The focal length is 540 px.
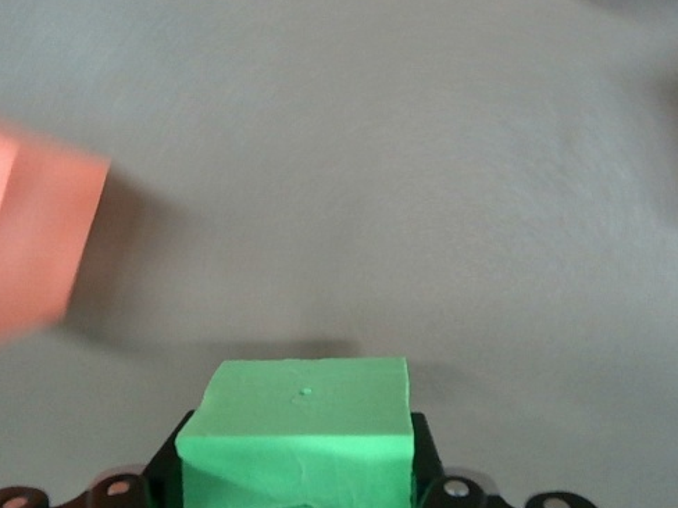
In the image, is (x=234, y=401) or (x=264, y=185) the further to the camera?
(x=264, y=185)

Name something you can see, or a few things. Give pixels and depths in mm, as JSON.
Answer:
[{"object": "green block", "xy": [306, 415], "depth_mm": 133}]

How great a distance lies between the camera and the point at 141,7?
199mm

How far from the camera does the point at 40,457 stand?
21.7 cm

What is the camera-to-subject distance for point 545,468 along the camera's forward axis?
0.213 m

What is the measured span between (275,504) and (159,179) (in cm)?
13.0

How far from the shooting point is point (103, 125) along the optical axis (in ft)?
0.667

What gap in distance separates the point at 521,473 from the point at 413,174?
0.415 feet

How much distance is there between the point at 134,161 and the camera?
20.4 centimetres

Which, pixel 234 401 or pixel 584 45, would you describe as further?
pixel 584 45

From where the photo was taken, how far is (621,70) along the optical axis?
198 millimetres

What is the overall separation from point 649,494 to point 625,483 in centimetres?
1.1

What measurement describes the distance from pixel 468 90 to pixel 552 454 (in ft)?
0.478

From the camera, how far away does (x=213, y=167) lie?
20.4 cm

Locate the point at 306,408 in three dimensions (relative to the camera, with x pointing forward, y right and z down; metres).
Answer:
(0.137, -0.008, 0.039)

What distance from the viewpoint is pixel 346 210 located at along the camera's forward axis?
0.672 feet

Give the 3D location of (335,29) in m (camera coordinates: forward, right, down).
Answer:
(0.198, -0.001, -0.083)
